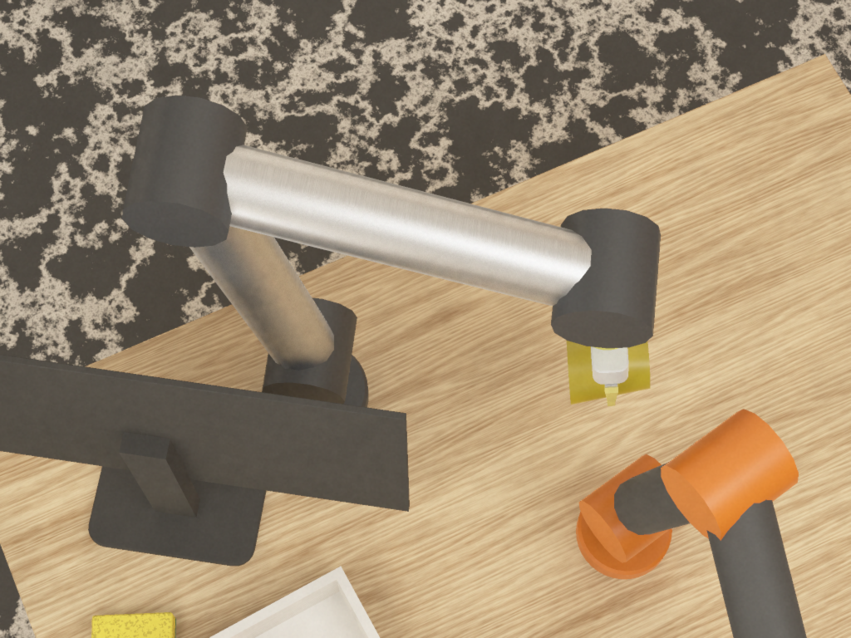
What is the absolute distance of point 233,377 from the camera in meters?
2.218

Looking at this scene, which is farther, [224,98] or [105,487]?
[224,98]

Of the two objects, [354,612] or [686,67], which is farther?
[686,67]

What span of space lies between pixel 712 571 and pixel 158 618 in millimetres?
712

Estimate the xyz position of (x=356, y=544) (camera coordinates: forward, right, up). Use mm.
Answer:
(2135, -90, -294)

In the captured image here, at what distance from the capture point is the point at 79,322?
2936 mm

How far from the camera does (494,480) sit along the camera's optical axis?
7.107 feet

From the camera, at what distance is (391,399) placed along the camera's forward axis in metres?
2.207

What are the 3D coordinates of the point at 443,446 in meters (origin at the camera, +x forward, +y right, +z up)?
(2.183, 0.024, -0.170)

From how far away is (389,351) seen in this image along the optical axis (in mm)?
2232

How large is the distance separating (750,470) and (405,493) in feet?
1.669

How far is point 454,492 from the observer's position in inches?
85.06

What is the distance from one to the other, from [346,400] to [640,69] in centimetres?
123.0

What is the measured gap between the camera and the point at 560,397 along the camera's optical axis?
2.208 m

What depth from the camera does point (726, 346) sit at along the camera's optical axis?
7.330 ft

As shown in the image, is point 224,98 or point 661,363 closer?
point 661,363

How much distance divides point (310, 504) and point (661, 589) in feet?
1.541
